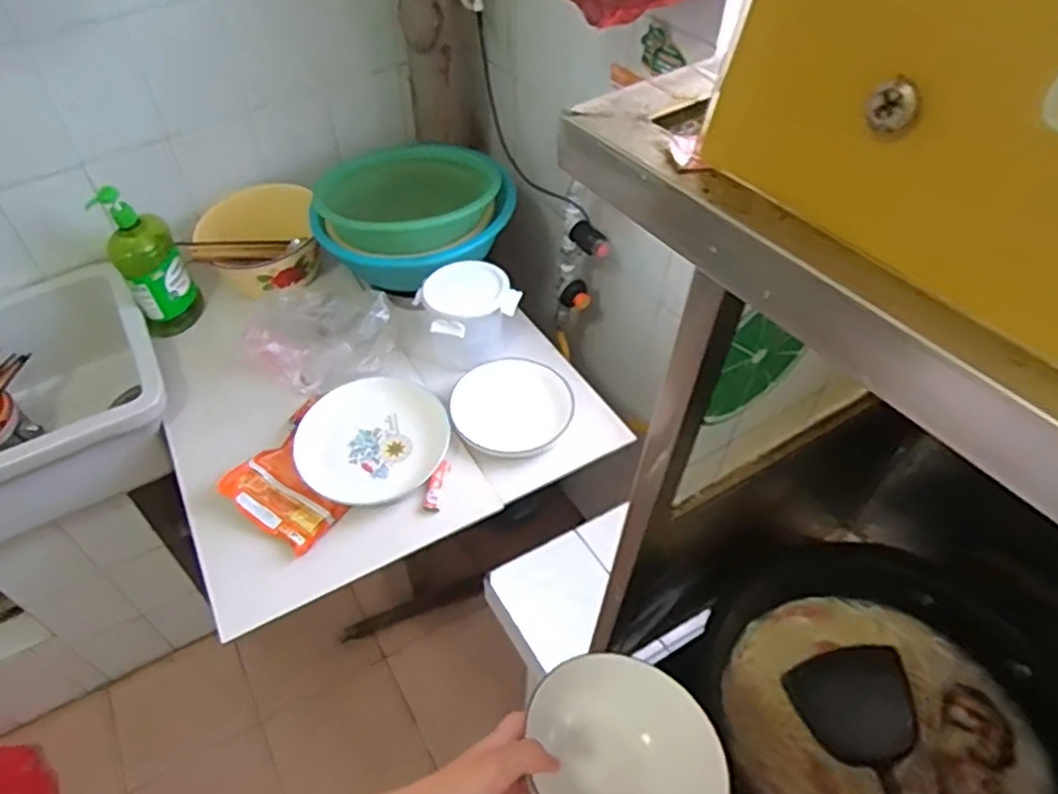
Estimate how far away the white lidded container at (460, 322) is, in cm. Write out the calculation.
Opposite edges: (412, 301), (520, 300)
True span ≈ 16.8 cm
Span in the image = √((520 - 412)² + (301 - 300)²) = 108 px
Focal length ≈ 690 px
Distance = focal length · true span / span in the image = 690 · 16.8 / 108 = 107.3 cm
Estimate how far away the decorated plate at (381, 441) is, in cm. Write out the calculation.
Opposite edges: (291, 441), (451, 441)
True span ≈ 23.2 cm
Span in the image = 451 - 291 = 160 px
Distance = focal length · true span / span in the image = 690 · 23.2 / 160 = 100.0 cm
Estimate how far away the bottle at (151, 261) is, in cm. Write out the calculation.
Opposite edges: (109, 185), (182, 331)
True span ≈ 27.7 cm
Span in the image = √((182 - 109)² + (331 - 185)²) = 163 px
Distance = focal length · true span / span in the image = 690 · 27.7 / 163 = 117.3 cm
